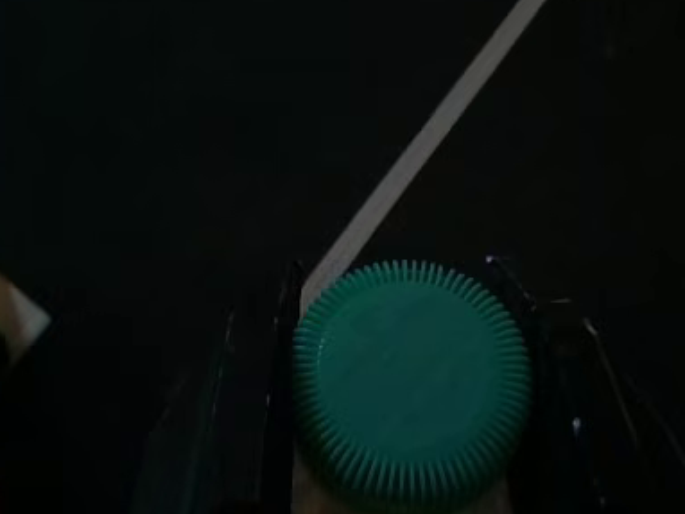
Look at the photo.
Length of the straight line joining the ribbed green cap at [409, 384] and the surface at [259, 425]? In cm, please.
1.7
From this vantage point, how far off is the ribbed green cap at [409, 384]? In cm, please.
8.2
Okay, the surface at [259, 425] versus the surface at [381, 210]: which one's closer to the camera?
surface at [259, 425]
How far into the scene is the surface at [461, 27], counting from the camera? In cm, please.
110.5
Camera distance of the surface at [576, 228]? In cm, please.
91.2
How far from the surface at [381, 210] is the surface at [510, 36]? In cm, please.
34.7
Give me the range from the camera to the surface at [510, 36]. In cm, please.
107.6
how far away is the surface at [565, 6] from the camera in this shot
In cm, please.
107.9
